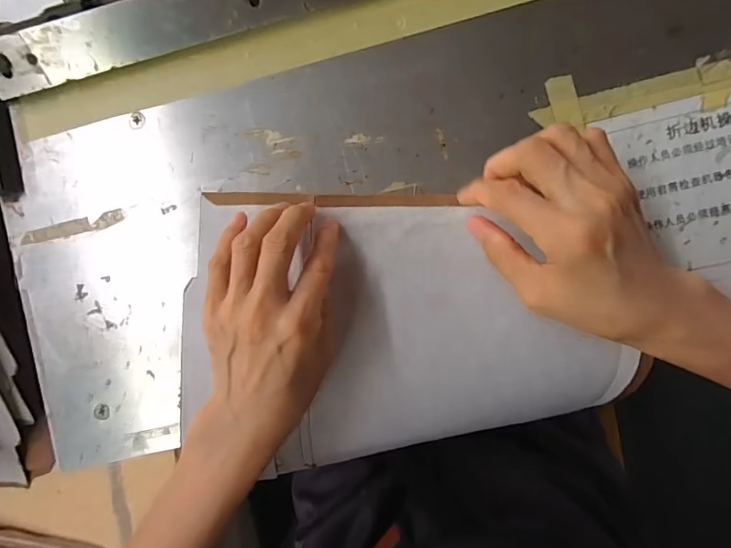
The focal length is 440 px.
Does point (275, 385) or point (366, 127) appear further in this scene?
point (366, 127)

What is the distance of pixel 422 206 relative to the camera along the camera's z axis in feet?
0.990

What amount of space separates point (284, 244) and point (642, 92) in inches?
10.02

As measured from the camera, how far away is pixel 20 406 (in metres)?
0.421

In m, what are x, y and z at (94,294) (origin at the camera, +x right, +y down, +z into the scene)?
(-0.197, 0.015, 0.321)

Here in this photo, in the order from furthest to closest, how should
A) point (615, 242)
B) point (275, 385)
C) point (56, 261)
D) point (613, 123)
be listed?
point (56, 261)
point (613, 123)
point (275, 385)
point (615, 242)

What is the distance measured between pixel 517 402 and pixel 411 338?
0.285 ft

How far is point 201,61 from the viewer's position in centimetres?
31.8

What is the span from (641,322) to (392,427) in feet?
0.570

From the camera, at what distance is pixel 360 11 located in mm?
304

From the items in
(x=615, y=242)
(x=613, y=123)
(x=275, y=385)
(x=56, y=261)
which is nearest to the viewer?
(x=615, y=242)

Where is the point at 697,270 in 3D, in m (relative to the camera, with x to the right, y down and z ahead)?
(0.218, -0.002, 0.289)

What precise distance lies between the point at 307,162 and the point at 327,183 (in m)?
0.021

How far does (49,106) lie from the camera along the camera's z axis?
326mm

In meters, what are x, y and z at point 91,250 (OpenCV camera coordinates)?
(-0.199, -0.017, 0.319)

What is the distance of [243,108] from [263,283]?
14.6cm

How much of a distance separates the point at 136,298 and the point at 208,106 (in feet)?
0.488

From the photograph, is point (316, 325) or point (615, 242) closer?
point (615, 242)

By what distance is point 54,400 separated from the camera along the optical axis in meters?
0.327

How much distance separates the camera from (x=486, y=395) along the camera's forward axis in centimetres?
30.6

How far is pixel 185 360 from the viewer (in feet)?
1.032

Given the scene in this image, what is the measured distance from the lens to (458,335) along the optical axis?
0.986 ft

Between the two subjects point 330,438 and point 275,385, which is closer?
point 275,385
